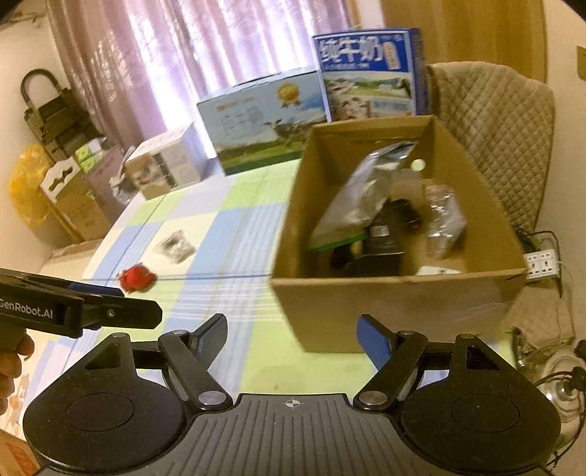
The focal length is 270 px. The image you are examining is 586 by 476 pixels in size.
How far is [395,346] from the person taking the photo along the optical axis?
0.09m

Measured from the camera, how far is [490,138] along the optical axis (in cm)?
52.6

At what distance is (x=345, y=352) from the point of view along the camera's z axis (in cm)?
28.1

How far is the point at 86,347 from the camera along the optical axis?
36.7cm

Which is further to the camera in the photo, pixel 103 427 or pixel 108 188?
pixel 108 188

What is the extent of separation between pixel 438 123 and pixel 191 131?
58.6 centimetres

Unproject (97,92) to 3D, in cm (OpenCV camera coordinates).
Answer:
(-134.8, -111.5, 129.3)

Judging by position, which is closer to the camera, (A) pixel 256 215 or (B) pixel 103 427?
(B) pixel 103 427

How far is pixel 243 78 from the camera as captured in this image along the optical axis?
50.42 inches

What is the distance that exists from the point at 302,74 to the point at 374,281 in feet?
1.59

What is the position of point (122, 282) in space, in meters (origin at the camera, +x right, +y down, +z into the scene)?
(-0.308, 0.053, 0.428)

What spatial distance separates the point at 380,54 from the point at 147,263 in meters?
0.61

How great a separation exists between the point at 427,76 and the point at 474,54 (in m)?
0.19

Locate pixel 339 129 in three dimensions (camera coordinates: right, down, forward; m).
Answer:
(0.080, -0.208, 0.423)

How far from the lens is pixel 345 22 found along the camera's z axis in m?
0.96

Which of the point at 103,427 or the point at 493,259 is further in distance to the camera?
the point at 493,259

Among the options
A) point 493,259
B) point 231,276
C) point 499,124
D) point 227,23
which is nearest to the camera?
point 493,259

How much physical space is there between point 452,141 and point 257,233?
1.127 feet

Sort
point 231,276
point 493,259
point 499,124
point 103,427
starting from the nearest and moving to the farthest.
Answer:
point 103,427, point 493,259, point 231,276, point 499,124

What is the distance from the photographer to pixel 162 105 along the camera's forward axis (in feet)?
4.54

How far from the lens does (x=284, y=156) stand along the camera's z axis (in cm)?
61.5

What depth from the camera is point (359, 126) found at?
1.348 ft

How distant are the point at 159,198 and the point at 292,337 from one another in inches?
22.19
